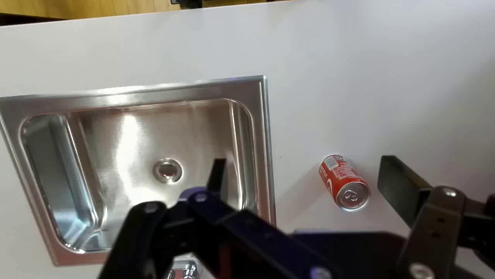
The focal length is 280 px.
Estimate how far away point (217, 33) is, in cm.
45.7
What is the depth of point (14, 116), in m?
0.50
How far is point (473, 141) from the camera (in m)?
0.52
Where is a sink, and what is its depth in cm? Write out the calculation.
Pixel: (260, 154)
Edges: (20, 183), (271, 162)
Span in pixels = √((271 - 20)² + (183 - 162)²) = 252 px
True span ≈ 48.2 cm
Distance = focal length × true span / span in pixels = 280 × 48.2 / 252 = 53.6 cm
